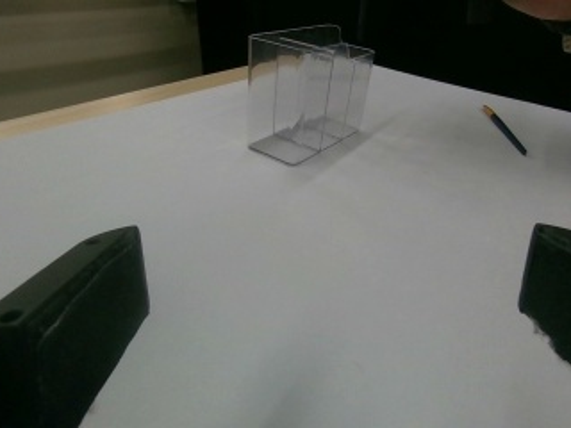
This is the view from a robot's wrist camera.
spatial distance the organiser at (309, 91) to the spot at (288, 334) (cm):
20.3
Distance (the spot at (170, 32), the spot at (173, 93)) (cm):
131.7
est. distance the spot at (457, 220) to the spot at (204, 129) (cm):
26.0
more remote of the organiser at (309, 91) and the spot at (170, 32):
spot at (170, 32)
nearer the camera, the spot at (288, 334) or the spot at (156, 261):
spot at (288, 334)
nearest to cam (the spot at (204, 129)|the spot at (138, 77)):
spot at (204, 129)
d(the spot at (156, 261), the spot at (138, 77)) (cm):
160.3
